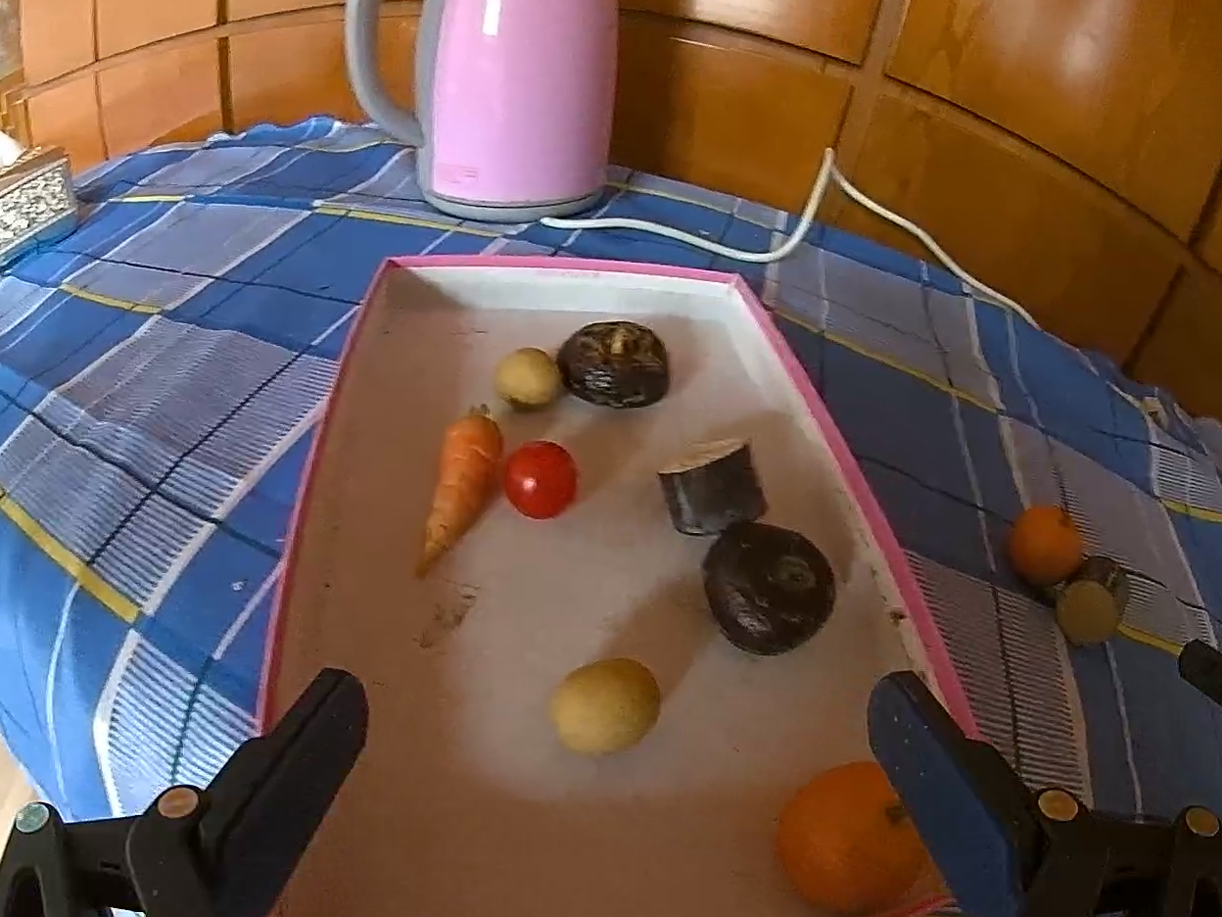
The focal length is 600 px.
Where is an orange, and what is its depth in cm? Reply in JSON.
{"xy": [852, 854], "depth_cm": 11.5}
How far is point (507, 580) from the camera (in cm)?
19.0
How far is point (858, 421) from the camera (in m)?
0.29
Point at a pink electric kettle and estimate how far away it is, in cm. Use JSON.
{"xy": [514, 54], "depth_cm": 30.4}
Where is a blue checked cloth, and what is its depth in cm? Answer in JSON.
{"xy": [177, 350], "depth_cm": 25.6}
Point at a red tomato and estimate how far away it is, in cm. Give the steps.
Position in the image: (541, 473)
Endpoints: (540, 441), (540, 518)
Apparent size = 518 - 441 = 77 px
True size ~ 2.6 cm
Depth = focal length * true size / apparent size = 600 * 2.6 / 77 = 20.3 cm
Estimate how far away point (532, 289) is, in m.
0.29
